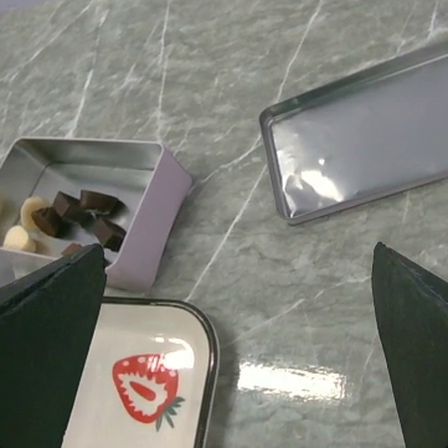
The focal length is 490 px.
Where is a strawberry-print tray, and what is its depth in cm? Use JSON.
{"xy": [137, 430], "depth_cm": 33.7}
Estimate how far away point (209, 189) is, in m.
0.425
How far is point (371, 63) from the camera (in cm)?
42.7
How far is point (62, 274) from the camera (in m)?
0.117
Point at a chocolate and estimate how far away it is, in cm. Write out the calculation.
Pixel: (46, 219)
Edge pixels: (39, 210), (59, 235)
Apparent span = sqrt((59 - 39)^2 + (235 - 210)^2) = 32 px
Physical span: about 3.0 cm
Depth = focal length * physical span / apparent span = 490 * 3.0 / 32 = 45.9 cm
